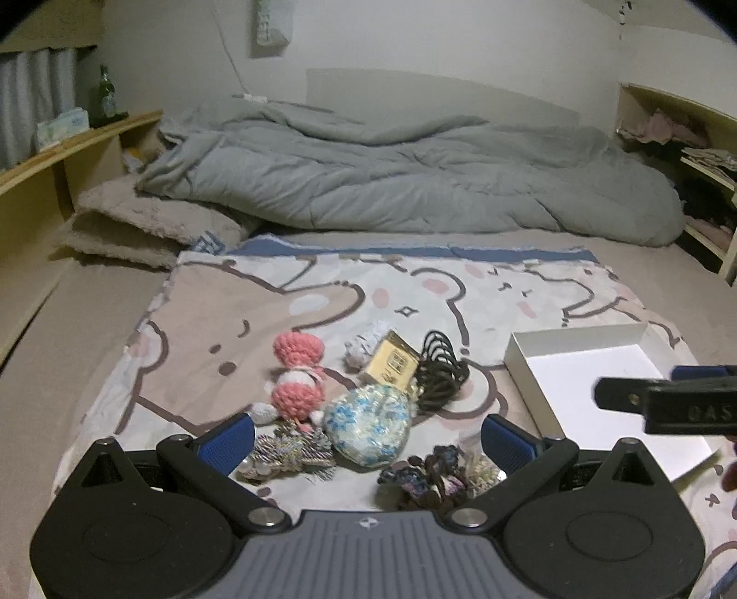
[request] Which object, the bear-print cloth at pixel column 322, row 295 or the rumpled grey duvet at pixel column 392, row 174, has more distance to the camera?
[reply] rumpled grey duvet
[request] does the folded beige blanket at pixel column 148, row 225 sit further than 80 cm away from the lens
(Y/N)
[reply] N.
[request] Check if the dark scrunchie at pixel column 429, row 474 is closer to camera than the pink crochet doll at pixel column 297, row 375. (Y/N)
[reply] Y.
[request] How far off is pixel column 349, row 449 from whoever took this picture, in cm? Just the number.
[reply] 32.8
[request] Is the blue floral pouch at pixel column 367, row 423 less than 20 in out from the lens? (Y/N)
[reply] Y.
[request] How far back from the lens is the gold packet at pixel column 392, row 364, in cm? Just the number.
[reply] 40.8
